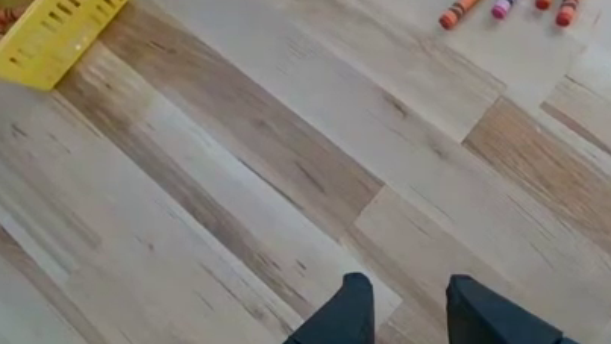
Between the spot at (49, 309) and the spot at (5, 100), which is at greater depth? -> The spot at (5, 100)
In this picture, how far from the camera is the spot at (538, 28) in cm? -> ~27.9cm
Please estimate how far the spot at (538, 28) lies from the spot at (5, 100). Use cm. -> ~35.5cm
Estimate the extra distance from the camera to the spot at (25, 197) compared with the spot at (313, 141). Use cm. -> ~4.6cm
distance camera the spot at (235, 256)
Use cm. -> ~29.4cm
Say whether the spot at (316, 112) is located less than 10cm from the camera that shot this. -> No
